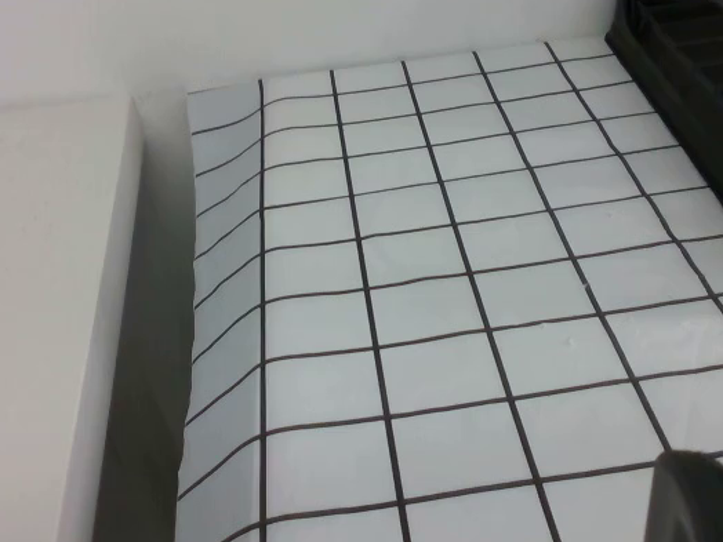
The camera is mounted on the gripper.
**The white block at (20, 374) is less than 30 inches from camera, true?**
Yep.

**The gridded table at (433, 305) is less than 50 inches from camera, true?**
Yep.

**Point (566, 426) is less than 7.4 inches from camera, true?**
Nope.

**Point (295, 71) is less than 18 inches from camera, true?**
Nope.

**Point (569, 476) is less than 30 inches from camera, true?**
Yep.

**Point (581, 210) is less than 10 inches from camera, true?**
Nope.

